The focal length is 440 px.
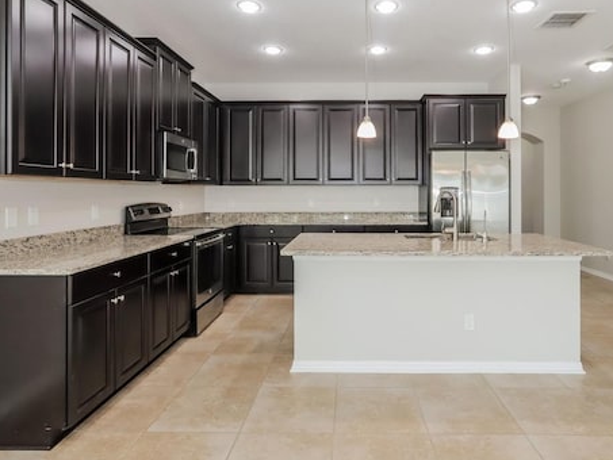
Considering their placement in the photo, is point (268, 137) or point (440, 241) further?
point (268, 137)

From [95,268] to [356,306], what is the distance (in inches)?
66.0

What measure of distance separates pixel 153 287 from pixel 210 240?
1229mm

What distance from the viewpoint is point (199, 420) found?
259 centimetres

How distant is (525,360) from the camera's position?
3.05 meters

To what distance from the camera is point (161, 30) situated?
4.04 m

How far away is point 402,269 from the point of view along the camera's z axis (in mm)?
3126

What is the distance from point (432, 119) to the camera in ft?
17.0

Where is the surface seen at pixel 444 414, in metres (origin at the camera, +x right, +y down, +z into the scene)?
(0.79, 1.05, 2.51)

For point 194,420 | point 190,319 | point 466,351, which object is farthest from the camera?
point 190,319

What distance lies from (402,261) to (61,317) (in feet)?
6.76

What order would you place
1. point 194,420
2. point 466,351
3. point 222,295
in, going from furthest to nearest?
1. point 222,295
2. point 466,351
3. point 194,420

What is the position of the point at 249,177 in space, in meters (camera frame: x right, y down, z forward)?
(-0.71, -0.67, 5.71)

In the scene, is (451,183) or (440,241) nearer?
(440,241)

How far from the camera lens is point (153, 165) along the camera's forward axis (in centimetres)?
375

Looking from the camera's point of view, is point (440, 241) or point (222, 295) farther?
point (222, 295)

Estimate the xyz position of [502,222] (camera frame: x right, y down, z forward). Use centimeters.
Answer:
(222, -8, 483)

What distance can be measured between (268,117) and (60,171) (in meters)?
3.32

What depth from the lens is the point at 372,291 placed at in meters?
3.16

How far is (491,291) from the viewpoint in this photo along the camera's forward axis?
308 centimetres

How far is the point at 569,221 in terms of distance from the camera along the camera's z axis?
23.2 feet

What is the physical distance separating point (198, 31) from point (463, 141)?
10.4 ft

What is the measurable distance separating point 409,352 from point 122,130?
2.60m
